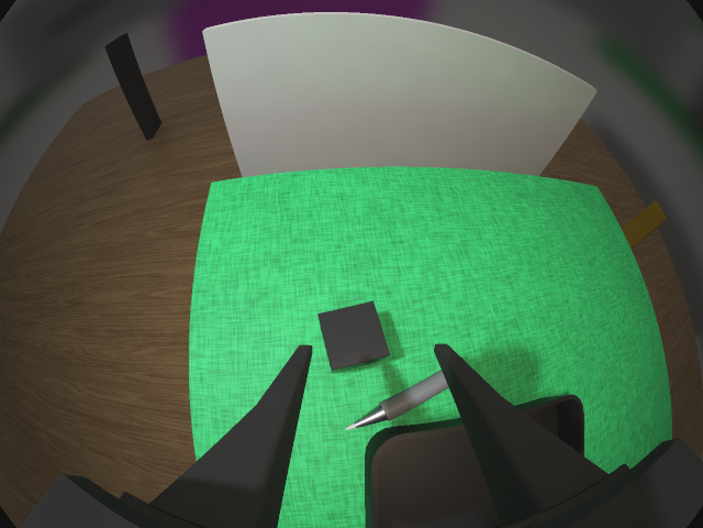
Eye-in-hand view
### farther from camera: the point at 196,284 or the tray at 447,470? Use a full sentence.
Comparing the tray at 447,470 and the point at 196,284, the more distant object is the point at 196,284.

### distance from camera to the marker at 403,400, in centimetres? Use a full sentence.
From the viewpoint of this photo, the marker at 403,400 is 18.5 centimetres away.

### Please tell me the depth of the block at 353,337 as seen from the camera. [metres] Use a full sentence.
Measured from the camera, the block at 353,337 is 0.181 metres away.

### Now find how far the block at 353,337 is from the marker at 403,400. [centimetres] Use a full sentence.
The marker at 403,400 and the block at 353,337 sit about 6.8 centimetres from each other.

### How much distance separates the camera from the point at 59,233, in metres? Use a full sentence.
The camera sees the point at 59,233 at a depth of 1.250 metres.

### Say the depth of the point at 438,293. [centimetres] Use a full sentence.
In this image, the depth of the point at 438,293 is roughly 24.6 centimetres.

